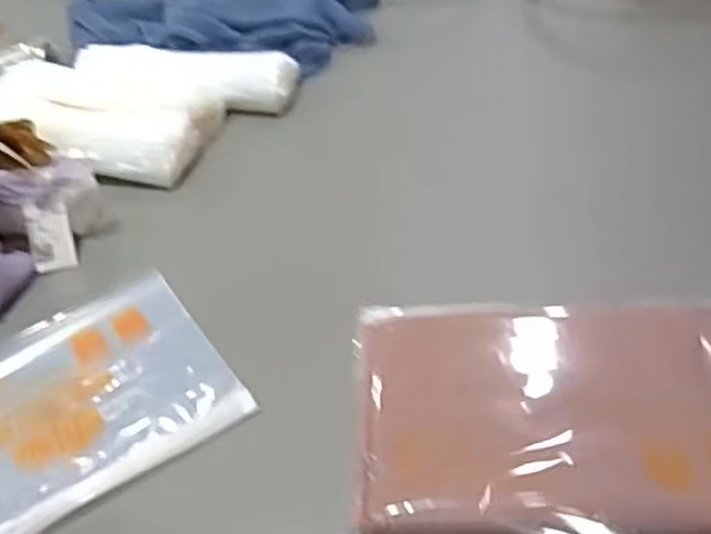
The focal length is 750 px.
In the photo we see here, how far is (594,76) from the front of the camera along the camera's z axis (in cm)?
94.9

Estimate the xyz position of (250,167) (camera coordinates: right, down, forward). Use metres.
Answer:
(-0.131, -0.124, 0.921)

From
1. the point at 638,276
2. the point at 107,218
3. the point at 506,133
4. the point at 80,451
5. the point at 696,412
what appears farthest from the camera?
the point at 506,133

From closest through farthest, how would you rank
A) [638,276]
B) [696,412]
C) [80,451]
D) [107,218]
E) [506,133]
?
1. [696,412]
2. [80,451]
3. [638,276]
4. [107,218]
5. [506,133]

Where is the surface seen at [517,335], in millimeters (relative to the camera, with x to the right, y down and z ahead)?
(129, 54, 614)

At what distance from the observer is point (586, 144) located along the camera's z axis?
0.85 metres

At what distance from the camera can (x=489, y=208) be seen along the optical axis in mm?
860

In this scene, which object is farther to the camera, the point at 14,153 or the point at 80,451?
the point at 14,153

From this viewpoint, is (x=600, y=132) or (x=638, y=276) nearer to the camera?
(x=638, y=276)

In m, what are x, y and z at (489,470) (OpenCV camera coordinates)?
(0.091, 0.139, 0.527)

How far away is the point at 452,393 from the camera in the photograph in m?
0.59

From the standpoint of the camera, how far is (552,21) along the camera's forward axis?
42.79 inches

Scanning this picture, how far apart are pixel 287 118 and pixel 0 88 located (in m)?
0.36

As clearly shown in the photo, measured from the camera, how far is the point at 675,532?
490 millimetres

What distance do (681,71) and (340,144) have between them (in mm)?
407

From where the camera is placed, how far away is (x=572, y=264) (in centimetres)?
77.3

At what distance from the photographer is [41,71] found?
97.1 cm

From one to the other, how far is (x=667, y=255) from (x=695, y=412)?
23.9cm

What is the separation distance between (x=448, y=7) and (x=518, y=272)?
57.5 centimetres

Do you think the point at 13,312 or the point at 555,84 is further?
the point at 555,84

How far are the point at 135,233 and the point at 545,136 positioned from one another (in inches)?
19.30

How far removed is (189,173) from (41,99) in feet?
0.67

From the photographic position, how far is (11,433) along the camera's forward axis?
2.040 feet
